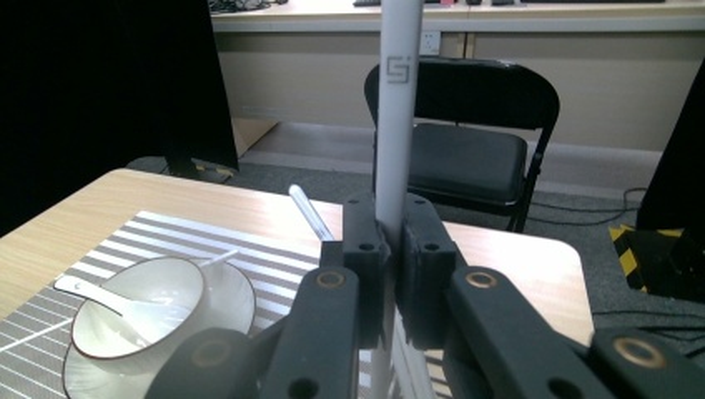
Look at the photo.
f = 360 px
Input: What depth does the camera see the point at (644, 273) at?
a) 230 centimetres
b) 111 centimetres
c) 54 centimetres
Output: b
Input: What's the camera's distance to the point at (182, 127)?
a) 107 centimetres
b) 71 centimetres
c) 162 centimetres
d) 47 centimetres
Output: c
Input: Which is closer: the point at (516, 354), the point at (313, 107)?
a) the point at (516, 354)
b) the point at (313, 107)
Output: a
Input: quick check: the point at (675, 333) or the point at (559, 85) closer to cam?
a) the point at (675, 333)
b) the point at (559, 85)
Output: a
Input: Estimate the distance that separates the point at (675, 333) and the point at (313, 107).
a) 154 centimetres
b) 297 centimetres
c) 575 centimetres
d) 1113 centimetres
Output: a
Input: depth of the point at (456, 77)
a) 75 centimetres
b) 39 centimetres
c) 143 centimetres
d) 275 centimetres
Output: a
